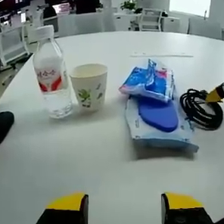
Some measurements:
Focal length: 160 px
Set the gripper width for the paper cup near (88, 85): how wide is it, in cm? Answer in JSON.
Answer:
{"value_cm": 6}
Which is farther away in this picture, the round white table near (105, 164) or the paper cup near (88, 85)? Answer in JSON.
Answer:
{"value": "paper cup"}
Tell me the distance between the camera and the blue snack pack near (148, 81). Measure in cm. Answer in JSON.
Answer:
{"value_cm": 32}
